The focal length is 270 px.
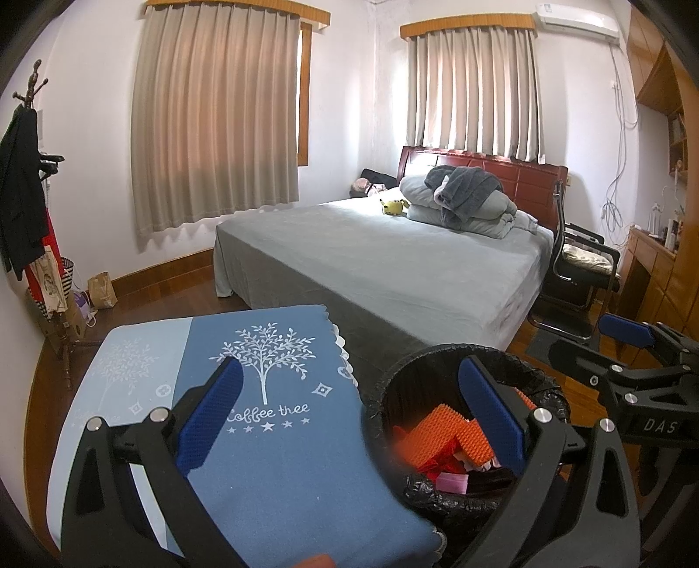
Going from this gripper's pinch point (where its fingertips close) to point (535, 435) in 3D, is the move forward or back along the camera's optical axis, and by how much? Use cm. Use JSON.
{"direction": "back", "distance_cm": 7.1}

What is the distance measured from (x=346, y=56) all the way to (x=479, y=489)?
11.889 ft

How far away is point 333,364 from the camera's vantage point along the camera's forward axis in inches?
18.30

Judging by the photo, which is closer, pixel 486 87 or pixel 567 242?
pixel 567 242

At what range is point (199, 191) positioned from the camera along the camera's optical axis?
1.80 metres

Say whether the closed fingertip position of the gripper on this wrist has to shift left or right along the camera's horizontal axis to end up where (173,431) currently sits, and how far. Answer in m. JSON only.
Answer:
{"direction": "left", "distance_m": 0.057}

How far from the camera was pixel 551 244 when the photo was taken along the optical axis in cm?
165.7

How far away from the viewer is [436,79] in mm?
2078

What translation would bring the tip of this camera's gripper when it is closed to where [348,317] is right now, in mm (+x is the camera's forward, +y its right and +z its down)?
(708, -11, 60)

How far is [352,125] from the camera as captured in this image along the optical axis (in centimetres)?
275.6

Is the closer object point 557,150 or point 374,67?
point 557,150

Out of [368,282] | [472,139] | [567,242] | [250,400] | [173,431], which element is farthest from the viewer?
[472,139]

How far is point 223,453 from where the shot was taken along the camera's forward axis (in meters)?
0.28

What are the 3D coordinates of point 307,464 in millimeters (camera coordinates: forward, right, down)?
(286, -57, 227)

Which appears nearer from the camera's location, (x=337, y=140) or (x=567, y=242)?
(x=567, y=242)

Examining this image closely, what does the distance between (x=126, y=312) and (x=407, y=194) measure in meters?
2.24

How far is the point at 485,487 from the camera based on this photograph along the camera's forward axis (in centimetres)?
31.8

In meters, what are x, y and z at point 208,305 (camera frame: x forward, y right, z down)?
(1.633, -0.976, 0.122)

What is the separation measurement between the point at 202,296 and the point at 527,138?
9.754 ft

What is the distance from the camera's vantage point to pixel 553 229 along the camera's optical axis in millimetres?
1760

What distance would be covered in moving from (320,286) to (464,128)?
7.543 ft

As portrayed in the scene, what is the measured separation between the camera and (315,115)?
2.37 meters

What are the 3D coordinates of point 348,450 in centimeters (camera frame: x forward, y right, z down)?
(30.9, -0.6, 21.6)

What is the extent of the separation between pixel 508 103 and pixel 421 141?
1.06m

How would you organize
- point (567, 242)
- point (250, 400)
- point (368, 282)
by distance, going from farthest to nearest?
point (567, 242)
point (368, 282)
point (250, 400)

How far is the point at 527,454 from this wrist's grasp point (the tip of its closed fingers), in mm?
93

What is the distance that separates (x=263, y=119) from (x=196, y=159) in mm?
679
